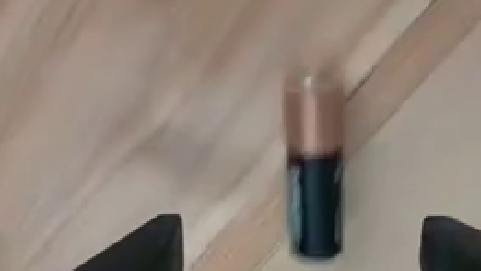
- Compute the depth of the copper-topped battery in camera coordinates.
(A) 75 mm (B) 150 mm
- (B) 150 mm
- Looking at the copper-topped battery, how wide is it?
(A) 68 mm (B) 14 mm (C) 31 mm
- (B) 14 mm
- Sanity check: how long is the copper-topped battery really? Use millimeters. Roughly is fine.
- 21 mm
